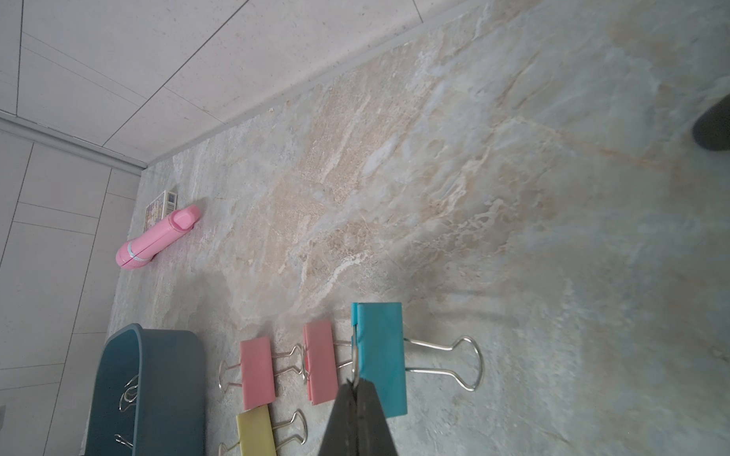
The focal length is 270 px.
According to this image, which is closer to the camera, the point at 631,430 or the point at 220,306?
the point at 631,430

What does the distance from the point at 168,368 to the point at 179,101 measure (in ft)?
1.117

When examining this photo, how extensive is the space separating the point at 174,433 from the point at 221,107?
0.373 m

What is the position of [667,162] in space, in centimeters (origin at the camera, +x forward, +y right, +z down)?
(11.7, 12.6, -2.5)

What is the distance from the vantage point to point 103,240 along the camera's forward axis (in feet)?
1.983

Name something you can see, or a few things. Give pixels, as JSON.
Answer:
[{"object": "blue clip", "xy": [381, 358]}]

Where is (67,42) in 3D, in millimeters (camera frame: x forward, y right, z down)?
(306, -346, -201)

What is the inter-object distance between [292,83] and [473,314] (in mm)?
302

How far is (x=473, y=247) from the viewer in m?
0.153

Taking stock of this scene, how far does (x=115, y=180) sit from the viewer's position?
0.628 metres

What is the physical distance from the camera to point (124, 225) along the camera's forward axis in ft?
2.085

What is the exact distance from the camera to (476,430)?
0.133 m

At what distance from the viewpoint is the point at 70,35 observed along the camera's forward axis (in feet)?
0.968

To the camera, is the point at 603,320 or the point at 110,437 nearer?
the point at 603,320

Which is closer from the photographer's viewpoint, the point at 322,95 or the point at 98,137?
the point at 322,95

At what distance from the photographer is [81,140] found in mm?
563

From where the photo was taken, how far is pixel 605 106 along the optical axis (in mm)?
134

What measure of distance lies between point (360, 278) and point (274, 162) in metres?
0.168
